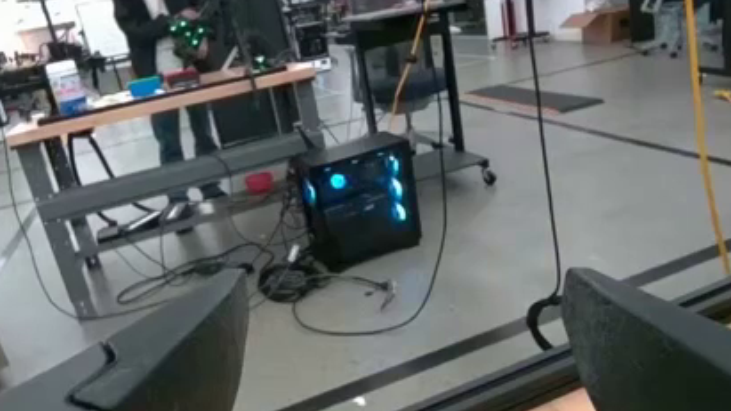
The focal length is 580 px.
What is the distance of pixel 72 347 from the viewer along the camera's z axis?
1848 mm

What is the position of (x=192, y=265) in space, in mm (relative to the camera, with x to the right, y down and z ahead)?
(-687, 239, 2278)

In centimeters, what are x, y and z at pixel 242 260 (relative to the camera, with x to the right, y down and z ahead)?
(-48.4, 21.6, 225.9)

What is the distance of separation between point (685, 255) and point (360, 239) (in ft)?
3.52

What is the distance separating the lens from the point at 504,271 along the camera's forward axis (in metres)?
1.91

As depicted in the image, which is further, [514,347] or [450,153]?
[450,153]

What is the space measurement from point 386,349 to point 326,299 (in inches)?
14.38

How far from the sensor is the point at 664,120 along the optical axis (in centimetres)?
294.0

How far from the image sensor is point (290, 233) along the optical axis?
2.39 meters

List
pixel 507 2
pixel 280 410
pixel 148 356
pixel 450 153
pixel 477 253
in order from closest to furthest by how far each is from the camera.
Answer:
pixel 148 356 < pixel 280 410 < pixel 477 253 < pixel 450 153 < pixel 507 2

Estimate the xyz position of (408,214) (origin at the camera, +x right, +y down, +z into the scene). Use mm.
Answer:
(160, 33, 2196)

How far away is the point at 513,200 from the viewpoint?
240.9cm

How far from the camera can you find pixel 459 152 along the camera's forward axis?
2824 millimetres

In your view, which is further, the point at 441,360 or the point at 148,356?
the point at 441,360

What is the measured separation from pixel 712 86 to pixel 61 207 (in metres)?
3.44

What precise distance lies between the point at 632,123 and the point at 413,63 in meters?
1.29

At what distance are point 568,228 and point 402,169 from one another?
24.95 inches

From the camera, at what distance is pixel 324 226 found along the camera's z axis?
6.936 feet

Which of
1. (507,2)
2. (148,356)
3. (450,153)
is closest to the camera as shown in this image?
(148,356)

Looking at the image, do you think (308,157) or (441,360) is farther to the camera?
(308,157)

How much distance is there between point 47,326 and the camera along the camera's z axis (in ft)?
6.55

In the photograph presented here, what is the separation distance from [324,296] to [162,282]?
2.230ft

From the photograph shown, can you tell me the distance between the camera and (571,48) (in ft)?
15.71
